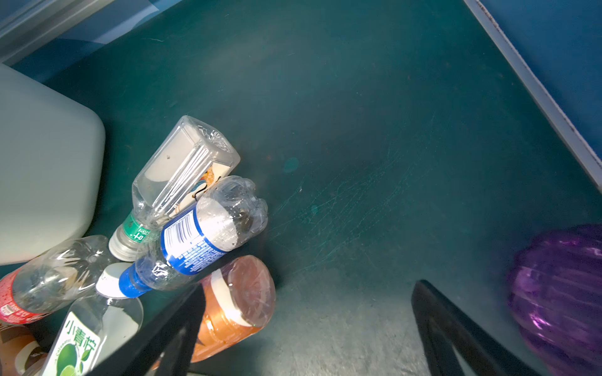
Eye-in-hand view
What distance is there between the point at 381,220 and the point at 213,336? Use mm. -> approx 165mm
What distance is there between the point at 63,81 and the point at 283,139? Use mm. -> approx 437mm
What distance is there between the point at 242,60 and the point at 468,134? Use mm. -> approx 274mm
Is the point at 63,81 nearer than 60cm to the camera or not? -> yes
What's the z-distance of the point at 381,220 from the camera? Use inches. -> That's 7.9in.
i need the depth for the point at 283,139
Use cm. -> Approximately 24.4cm.
